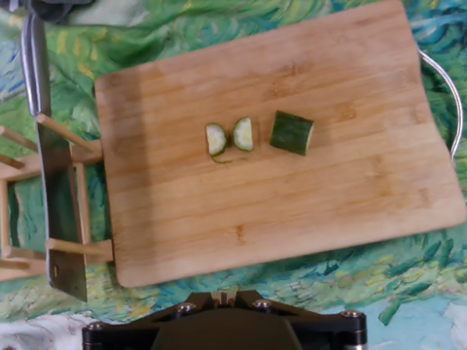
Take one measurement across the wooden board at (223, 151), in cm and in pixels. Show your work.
Physical size ≈ 33.1 cm
Edge pixels: (107, 174), (430, 111)
Size in pixels = √((430 - 107)² + (174 - 111)²) = 329 px
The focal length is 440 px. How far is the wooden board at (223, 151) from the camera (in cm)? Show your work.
Depth = focal length · physical size / size in pixels = 440 · 33.1 / 329 = 44.3 cm
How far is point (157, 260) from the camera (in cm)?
44.1
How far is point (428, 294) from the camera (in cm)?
39.8
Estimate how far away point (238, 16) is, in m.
0.49
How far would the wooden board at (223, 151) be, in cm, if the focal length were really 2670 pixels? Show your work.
Depth = focal length · physical size / size in pixels = 2670 · 33.1 / 329 = 268.6 cm
